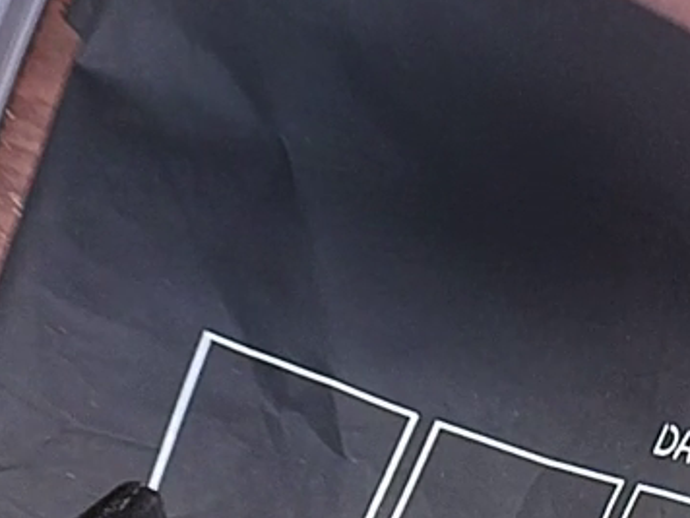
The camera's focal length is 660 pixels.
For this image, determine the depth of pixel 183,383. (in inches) 7.9 inches
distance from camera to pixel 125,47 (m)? 0.191 meters
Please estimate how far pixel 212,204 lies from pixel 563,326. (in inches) 4.5 inches
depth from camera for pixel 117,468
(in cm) 20.4 centimeters
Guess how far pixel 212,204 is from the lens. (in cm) 19.7 centimeters
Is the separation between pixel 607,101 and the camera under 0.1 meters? no
